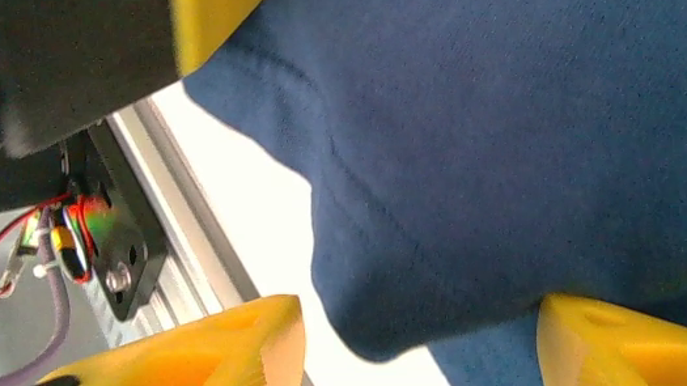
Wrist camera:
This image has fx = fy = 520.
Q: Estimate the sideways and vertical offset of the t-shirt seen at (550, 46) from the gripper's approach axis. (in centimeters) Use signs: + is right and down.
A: (2.4, -4.4)
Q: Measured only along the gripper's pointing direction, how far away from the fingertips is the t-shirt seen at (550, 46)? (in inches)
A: 0.9
